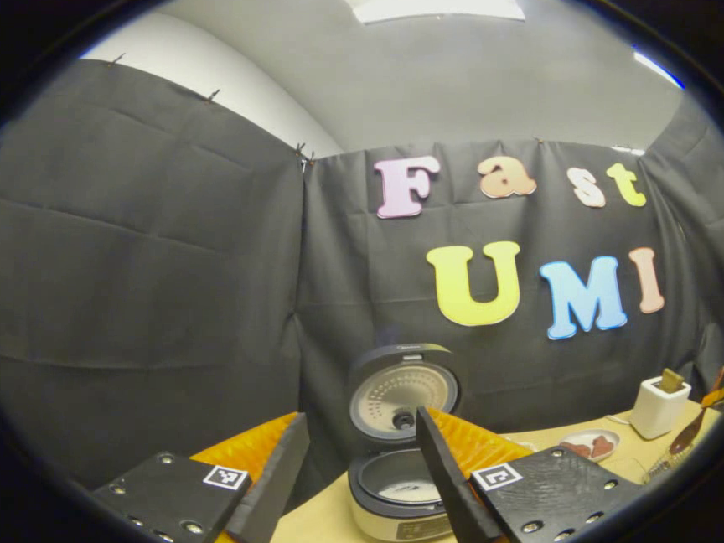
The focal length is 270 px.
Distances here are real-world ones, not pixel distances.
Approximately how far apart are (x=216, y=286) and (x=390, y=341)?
63.8 cm

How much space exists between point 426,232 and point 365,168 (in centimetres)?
50.0

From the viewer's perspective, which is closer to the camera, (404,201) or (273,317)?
(273,317)

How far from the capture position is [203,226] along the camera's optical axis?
30.19 inches

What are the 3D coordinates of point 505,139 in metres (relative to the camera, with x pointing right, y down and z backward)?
(0.735, -0.778, -1.076)

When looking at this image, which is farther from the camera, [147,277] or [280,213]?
[280,213]

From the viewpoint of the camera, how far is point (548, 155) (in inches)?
38.14

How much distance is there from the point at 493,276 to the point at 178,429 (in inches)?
46.45

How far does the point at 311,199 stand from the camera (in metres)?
1.24

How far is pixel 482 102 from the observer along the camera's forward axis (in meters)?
2.03

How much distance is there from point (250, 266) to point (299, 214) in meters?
0.44

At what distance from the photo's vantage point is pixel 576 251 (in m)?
0.81

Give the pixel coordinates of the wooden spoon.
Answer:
(690, 431)

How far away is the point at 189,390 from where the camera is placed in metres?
0.58

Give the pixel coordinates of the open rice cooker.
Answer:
(400, 484)

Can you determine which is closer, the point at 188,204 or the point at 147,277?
the point at 147,277

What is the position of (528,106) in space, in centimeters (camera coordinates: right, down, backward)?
(170.4, -196.2, -183.8)

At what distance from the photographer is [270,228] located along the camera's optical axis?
104.8cm

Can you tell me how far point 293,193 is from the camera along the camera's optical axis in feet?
4.00
